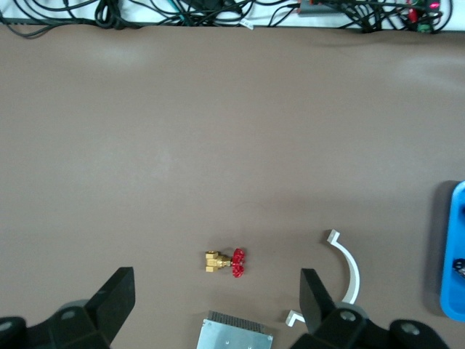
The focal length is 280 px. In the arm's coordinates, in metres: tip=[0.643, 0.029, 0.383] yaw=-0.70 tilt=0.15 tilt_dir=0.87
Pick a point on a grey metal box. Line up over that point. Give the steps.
Grey metal box: at (234, 332)
Where the gripper would land: (230, 221)
Gap right in the picture ≈ 0.004 m
Gap up in the picture ≈ -0.197 m
Picture right, in the arm's axes = (cos(yaw), sin(yaw)) = (cos(-0.70), sin(-0.70)) = (0.765, -0.644)
Picture up, in the arm's axes = (-sin(yaw), cos(yaw)) = (0.644, 0.765)
Move = gap right * picture right + gap up * picture up = 0.004 * (0.765, -0.644) + (-0.197) * (0.644, 0.765) = (-0.124, -0.153) m
Target = tip + move = (0.643, 0.029) + (-0.124, -0.153) = (0.519, -0.124) m
Distance to move = sqrt((-0.124)^2 + (-0.153)^2) = 0.197 m
Lined up before the move (within 0.02 m)? 0.197 >= 0.02, so no
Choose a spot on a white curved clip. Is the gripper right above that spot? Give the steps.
White curved clip: at (354, 276)
Where the gripper would land: (230, 221)
Gap right in the picture ≈ 0.230 m
Gap up in the picture ≈ -0.106 m
Picture right, in the arm's axes = (cos(yaw), sin(yaw)) = (cos(-0.70), sin(-0.70)) = (0.765, -0.644)
Picture up, in the arm's axes = (-sin(yaw), cos(yaw)) = (0.644, 0.765)
Move = gap right * picture right + gap up * picture up = 0.230 * (0.765, -0.644) + (-0.106) * (0.644, 0.765) = (0.108, -0.229) m
Target = tip + move = (0.643, 0.029) + (0.108, -0.229) = (0.751, -0.200) m
Distance to move = sqrt(0.108^2 + (-0.229)^2) = 0.253 m
Lined up (within 0.02 m)? 0.253 >= 0.02, so no
